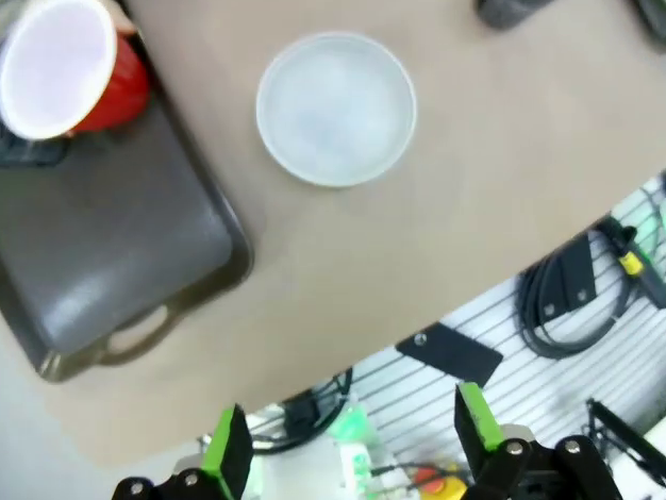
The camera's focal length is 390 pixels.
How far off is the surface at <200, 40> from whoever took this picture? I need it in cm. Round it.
26 cm.
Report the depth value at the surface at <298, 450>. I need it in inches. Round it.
19 in.
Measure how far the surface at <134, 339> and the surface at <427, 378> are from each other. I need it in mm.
378 mm.
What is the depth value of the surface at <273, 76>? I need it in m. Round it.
0.24 m.
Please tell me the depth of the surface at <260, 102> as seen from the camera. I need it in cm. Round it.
24 cm.
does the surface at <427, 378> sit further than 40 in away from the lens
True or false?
False.
